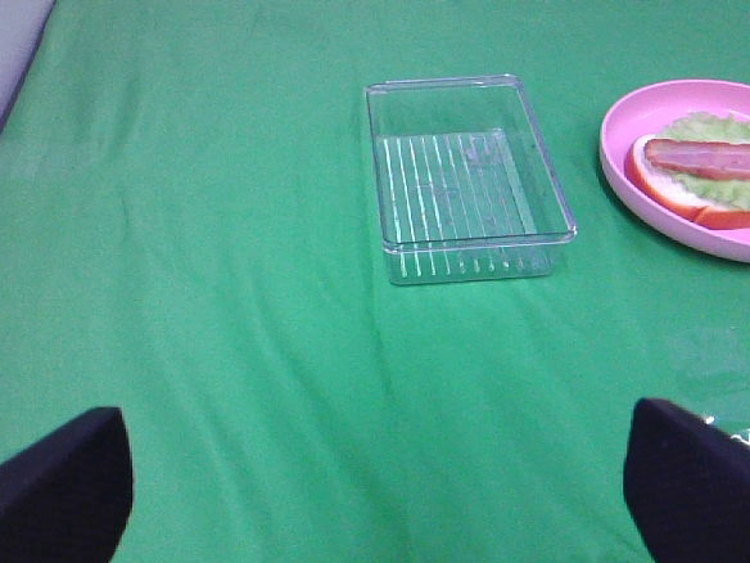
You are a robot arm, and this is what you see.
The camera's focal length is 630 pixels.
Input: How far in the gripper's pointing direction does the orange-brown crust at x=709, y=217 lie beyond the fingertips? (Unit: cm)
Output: 36.1cm from the fingertips.
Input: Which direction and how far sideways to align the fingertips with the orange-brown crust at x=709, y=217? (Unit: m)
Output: Looks like 0.254m to the right.
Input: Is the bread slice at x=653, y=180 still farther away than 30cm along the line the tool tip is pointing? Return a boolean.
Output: True
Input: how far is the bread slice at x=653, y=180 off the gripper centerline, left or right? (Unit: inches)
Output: My estimate is 8.7in to the right.
